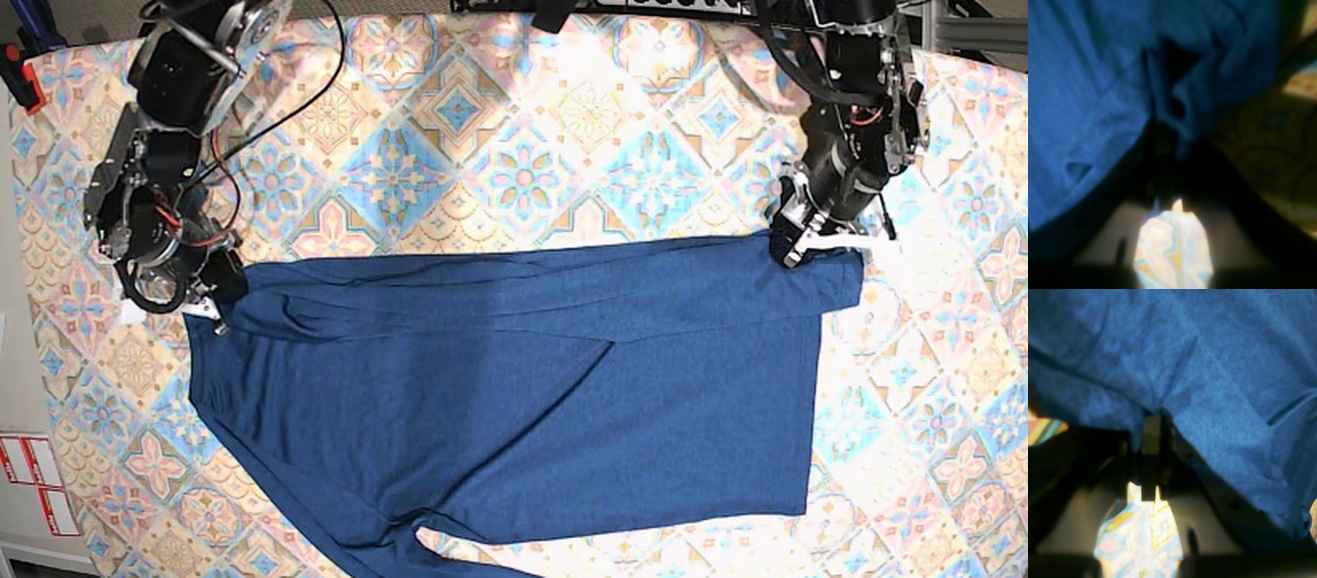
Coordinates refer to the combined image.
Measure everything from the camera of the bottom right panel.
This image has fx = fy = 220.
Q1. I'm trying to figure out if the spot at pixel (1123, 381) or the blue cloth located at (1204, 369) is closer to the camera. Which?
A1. The spot at pixel (1123, 381), it seems.

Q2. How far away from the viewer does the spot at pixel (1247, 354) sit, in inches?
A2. 7.9 inches, roughly.

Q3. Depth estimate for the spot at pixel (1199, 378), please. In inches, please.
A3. Estimated at 5.7 inches.

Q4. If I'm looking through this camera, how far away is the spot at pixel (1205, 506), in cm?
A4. Looks like 6.9 centimeters.

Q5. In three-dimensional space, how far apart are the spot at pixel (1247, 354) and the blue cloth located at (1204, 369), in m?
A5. 0.073 meters

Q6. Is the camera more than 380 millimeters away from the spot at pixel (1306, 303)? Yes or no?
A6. No.

